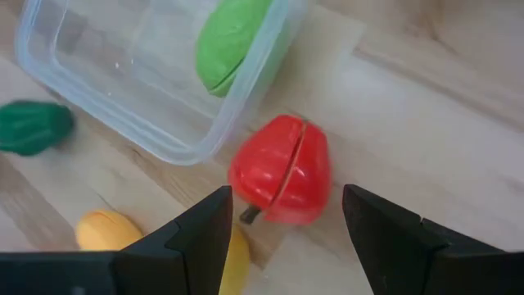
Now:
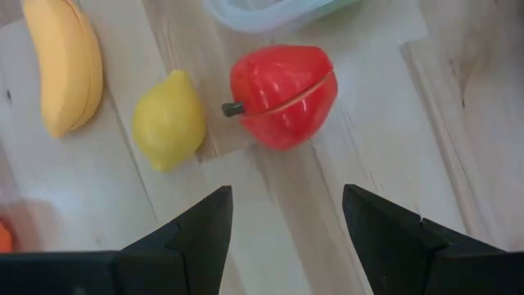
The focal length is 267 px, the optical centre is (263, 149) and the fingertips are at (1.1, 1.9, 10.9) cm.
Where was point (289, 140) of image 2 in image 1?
[313, 212]
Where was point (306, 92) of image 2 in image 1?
[294, 158]
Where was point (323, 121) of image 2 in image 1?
[329, 170]
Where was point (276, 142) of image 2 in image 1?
[304, 219]
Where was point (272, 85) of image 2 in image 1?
[263, 176]
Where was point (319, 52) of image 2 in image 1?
[285, 117]
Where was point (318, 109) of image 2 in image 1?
[316, 163]
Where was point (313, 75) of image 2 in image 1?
[291, 141]
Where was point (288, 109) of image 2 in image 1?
[290, 185]
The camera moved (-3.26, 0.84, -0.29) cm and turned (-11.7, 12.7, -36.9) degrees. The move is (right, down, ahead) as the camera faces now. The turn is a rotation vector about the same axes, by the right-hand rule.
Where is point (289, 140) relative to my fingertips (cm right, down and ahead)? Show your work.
In image 1: (313, 212)
Lens distortion: small
With the camera's turn undone = (313, 212) rotated by (11.7, -12.7, 36.9) degrees = (227, 158)
Disparity in x = 227 − 289 = -62 px
Pixels from centre = 227 − 263 = -36 px
Depth = (focal length × move right − pixels from centre × move ahead) ÷ disparity = (267 × (-3.26) − (-36) × (-0.29)) ÷ (-62) = (-870.42 − 10.44) ÷ (-62) = -880.86 ÷ (-62) = 14.2 cm
Right of the camera = (x − centre x) × depth ÷ focal length = (289 − 263) × 14.2 ÷ 267 = 1.4 cm
Down from the camera = (y − centre y) × depth ÷ focal length = (140 − 149) × 14.2 ÷ 267 = -0.5 cm
From the fingertips = (right, down, depth) − fingertips = (1.4, -0.5, 14.2) − (1.1, 1.9, 10.9) = (0.3, -2.4, 3.3) cm
Between the fingers? no
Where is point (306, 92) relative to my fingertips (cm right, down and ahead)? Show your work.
In image 1: (294, 158)
Lens distortion: small
With the camera's turn undone = (294, 158) rotated by (11.7, -12.7, 36.9) degrees = (244, 105)
Disparity in x = 244 − 306 = -62 px
Pixels from centre = 244 − 263 = -19 px
Depth = (focal length × move right − pixels from centre × move ahead) ÷ disparity = (267 × (-3.26) − (-19) × (-0.29)) ÷ (-62) = (-870.42 − 5.51) ÷ (-62) = -875.93 ÷ (-62) = 14.1 cm
Right of the camera = (x − centre x) × depth ÷ focal length = (306 − 263) × 14.1 ÷ 267 = 2.3 cm
Down from the camera = (y − centre y) × depth ÷ focal length = (92 − 149) × 14.1 ÷ 267 = -3.0 cm
From the fingertips = (right, down, depth) − fingertips = (2.3, -3.0, 14.1) − (1.1, 1.9, 10.9) = (1.2, -4.9, 3.2) cm
Between the fingers? no
